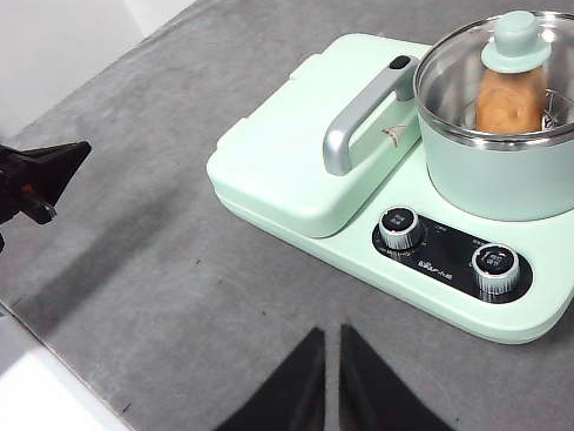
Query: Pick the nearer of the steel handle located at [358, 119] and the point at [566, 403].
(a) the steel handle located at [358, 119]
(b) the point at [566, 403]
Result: (b) the point at [566, 403]
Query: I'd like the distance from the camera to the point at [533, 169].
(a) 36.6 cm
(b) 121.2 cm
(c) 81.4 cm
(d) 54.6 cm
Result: (a) 36.6 cm
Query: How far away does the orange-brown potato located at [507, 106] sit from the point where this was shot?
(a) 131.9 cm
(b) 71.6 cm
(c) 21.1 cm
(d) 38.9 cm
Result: (d) 38.9 cm
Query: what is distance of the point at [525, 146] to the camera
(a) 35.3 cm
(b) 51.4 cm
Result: (a) 35.3 cm
